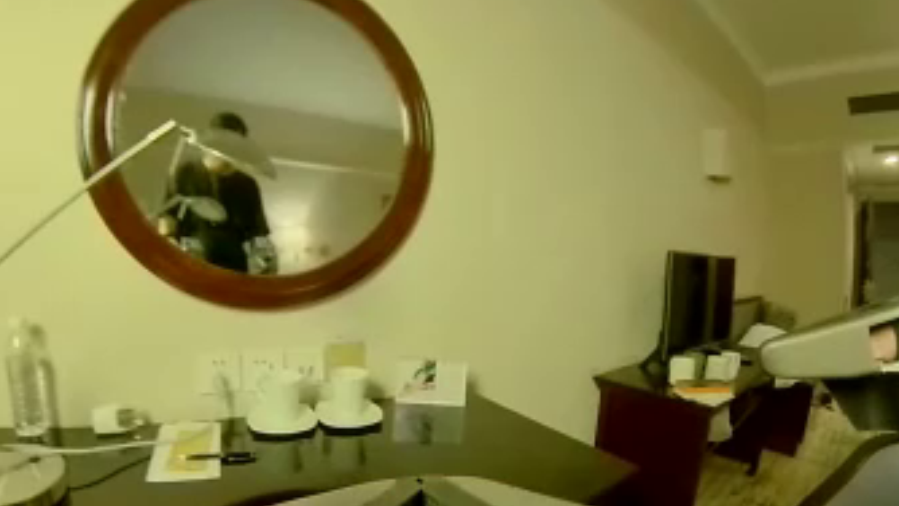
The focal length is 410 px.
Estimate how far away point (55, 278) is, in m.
0.63
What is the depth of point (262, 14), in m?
0.81
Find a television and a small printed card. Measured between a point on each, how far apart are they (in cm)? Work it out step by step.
Television: at (701, 281), depth: about 156.9 cm
Small printed card: at (423, 378), depth: about 98.2 cm
Difference in the image plane: about 123.8 cm
Depth difference = 156.9 - 98.2 = 58.7 cm
Distance = sqrt(difference in the image plane^2 + depth difference^2) = sqrt(123.8^2 + 58.7^2) = 137.0 cm
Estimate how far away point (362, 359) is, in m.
0.98
